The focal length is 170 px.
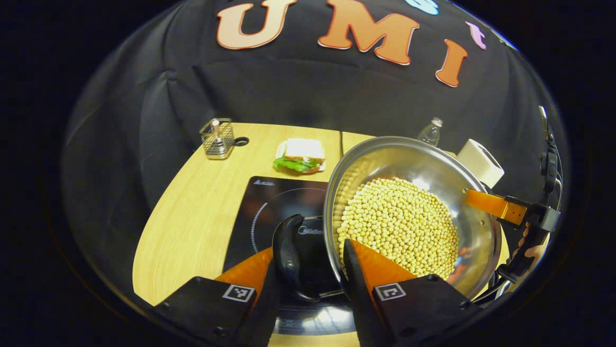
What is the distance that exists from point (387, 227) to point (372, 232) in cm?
2.3

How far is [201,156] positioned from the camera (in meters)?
0.402

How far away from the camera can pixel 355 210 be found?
19.8 centimetres

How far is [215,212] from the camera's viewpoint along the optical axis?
28.4 cm

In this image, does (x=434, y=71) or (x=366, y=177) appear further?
(x=434, y=71)

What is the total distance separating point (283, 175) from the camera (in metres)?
0.397

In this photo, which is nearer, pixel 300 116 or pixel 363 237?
pixel 363 237

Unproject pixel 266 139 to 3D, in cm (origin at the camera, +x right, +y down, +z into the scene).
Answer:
(-13.4, -12.3, 52.3)

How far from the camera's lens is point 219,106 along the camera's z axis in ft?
1.862

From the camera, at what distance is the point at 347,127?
2.071 ft

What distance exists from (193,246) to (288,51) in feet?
2.080

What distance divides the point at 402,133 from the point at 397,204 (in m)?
0.555

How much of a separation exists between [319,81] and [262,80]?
7.82 inches

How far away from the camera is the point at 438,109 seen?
507 mm

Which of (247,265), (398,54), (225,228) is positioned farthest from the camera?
(398,54)

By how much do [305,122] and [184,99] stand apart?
55.9cm

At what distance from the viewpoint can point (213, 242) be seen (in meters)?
0.237

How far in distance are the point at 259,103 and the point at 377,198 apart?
55.6 cm

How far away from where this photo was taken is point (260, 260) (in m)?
0.106

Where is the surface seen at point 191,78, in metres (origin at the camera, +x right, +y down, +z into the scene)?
(-0.473, -0.429, 0.446)

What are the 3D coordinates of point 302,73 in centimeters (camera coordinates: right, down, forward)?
(-2.0, -37.5, 47.2)

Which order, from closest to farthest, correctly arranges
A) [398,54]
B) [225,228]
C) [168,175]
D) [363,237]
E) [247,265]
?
[247,265]
[363,237]
[225,228]
[398,54]
[168,175]

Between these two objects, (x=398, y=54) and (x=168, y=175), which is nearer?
(x=398, y=54)
